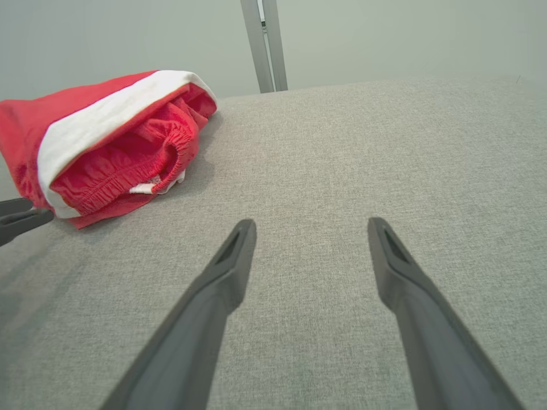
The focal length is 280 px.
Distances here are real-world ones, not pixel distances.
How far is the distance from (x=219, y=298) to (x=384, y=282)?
1.90 inches

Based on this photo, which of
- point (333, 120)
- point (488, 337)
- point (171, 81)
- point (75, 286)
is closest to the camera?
point (488, 337)

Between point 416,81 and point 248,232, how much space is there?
0.440 metres

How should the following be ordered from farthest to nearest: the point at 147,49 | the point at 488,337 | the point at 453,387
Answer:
the point at 147,49
the point at 488,337
the point at 453,387

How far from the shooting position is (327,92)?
42.4 cm

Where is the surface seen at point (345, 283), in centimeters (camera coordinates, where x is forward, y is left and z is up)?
(19.2, -5.0, -5.5)

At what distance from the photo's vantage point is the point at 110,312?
209mm

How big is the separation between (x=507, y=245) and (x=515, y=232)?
0.017 metres

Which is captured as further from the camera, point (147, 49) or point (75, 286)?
point (147, 49)

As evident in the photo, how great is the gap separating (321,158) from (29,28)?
82.8 centimetres

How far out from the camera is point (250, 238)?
3.98 inches

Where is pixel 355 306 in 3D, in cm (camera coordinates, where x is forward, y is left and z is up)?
(18.1, -5.4, -6.7)

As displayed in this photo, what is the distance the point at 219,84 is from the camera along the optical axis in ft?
2.464

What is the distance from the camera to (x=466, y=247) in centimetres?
19.2

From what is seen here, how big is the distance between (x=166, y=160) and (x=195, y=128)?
3.9 cm

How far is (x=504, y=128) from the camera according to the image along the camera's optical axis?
0.929 feet

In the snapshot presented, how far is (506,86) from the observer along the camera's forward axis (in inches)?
14.19

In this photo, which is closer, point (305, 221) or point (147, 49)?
point (305, 221)

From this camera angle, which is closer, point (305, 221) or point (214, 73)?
point (305, 221)

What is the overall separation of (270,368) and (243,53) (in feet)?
2.340

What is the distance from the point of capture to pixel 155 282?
0.715ft

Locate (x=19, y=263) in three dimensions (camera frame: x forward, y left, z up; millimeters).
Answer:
(256, 220, -51)

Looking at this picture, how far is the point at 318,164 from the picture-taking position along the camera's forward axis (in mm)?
281
